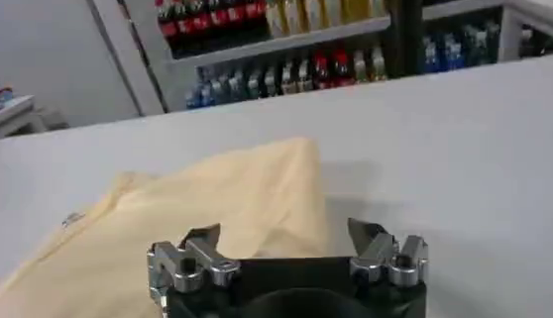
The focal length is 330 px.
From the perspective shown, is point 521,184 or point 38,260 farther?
point 38,260

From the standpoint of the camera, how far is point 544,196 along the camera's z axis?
0.839 feet

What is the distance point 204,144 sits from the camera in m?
0.476

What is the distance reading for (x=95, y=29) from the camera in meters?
1.963

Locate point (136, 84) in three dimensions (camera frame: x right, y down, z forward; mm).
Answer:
(-894, -473, 2090)

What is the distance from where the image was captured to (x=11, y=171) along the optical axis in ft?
1.846

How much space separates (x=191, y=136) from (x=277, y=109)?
14.1cm

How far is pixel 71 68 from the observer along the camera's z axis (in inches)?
84.13

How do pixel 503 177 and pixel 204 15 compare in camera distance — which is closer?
pixel 503 177

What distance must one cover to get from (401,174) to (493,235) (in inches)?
3.83

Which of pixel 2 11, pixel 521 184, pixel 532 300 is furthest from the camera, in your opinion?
pixel 2 11

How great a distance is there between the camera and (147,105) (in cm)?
216.5

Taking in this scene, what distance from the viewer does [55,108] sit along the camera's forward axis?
233.2 centimetres

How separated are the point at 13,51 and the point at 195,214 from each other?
2.579 metres

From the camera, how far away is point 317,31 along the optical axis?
1.187m

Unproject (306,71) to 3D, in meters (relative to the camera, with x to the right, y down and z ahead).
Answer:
(0.120, -0.345, 1.304)

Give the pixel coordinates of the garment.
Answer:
(203, 220)

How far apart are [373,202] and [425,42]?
1.190 m
